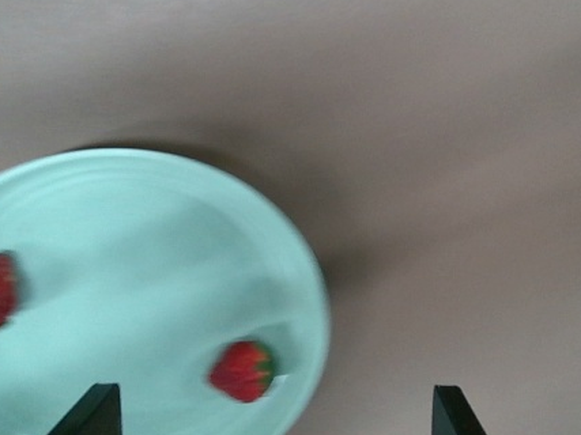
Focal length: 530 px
**Give the horizontal offset in the image from the fingertips to the plate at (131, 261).
A) left 79mm B) right 79mm**
A) left 79mm

**in gripper frame, up/down to the plate?
A) up 22mm B) down 22mm**
A) up 22mm

**How much more forward travel do the fingers need to be level with the plate?
A) 162mm B) 99mm**
B) 99mm

